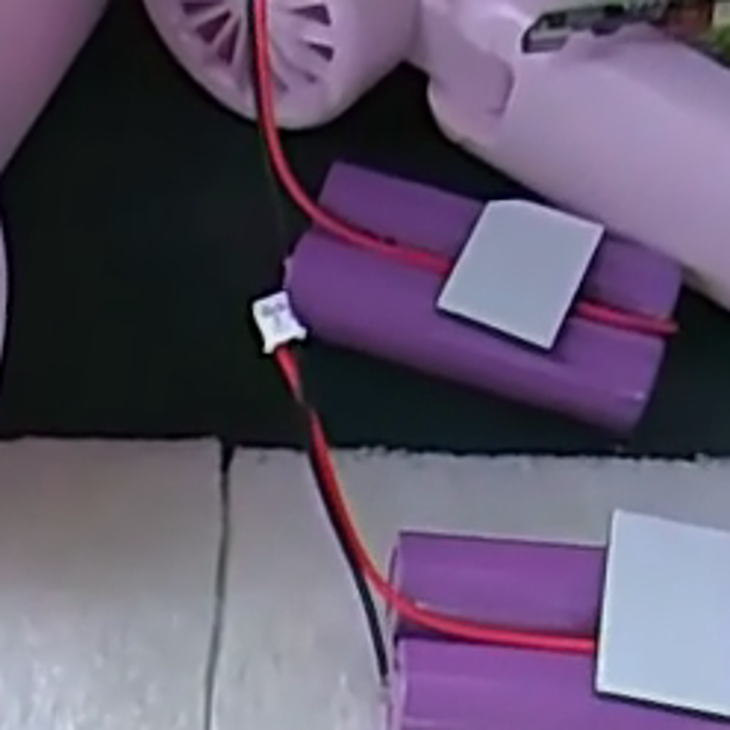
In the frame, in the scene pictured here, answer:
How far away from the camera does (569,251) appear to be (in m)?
0.29

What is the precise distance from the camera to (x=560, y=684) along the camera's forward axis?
0.757ft

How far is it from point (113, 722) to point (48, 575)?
0.091ft

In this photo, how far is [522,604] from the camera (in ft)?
0.79

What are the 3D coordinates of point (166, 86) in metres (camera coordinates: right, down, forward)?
(-0.045, -0.063, 0.376)

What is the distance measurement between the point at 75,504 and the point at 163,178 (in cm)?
15.5

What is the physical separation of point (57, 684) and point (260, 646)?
0.102 ft

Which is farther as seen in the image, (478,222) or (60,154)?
(60,154)

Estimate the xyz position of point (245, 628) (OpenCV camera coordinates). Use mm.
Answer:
(-18, 40, 250)

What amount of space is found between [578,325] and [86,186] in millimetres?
161

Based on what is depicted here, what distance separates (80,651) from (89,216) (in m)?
0.19

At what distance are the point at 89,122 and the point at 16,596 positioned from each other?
0.17 metres

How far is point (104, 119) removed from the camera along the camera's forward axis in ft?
1.26

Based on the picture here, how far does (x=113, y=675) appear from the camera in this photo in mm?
241

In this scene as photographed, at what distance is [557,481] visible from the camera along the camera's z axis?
27.9cm

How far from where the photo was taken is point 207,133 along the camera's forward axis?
38.9 cm

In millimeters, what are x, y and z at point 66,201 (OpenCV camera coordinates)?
(-74, -40, 408)

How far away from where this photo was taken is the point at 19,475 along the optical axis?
0.873ft

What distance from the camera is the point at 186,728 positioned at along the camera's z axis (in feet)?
0.78
